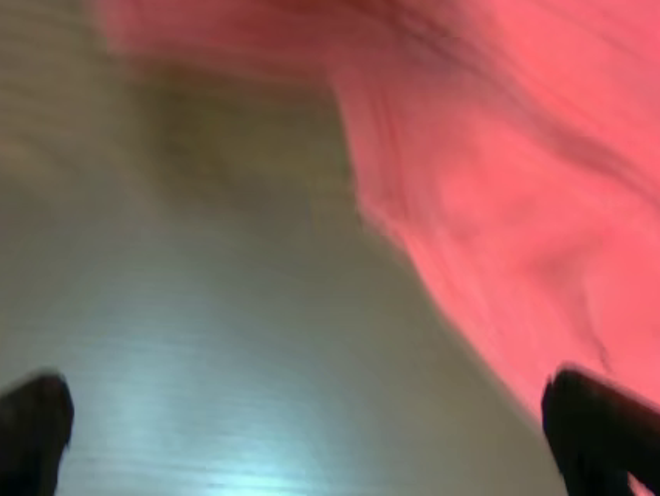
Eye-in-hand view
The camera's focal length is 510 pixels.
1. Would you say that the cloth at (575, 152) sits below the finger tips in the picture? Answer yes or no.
no
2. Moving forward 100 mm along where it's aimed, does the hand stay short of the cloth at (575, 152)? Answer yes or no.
yes
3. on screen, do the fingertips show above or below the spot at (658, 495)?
above
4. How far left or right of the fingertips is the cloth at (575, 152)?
right: 139 mm
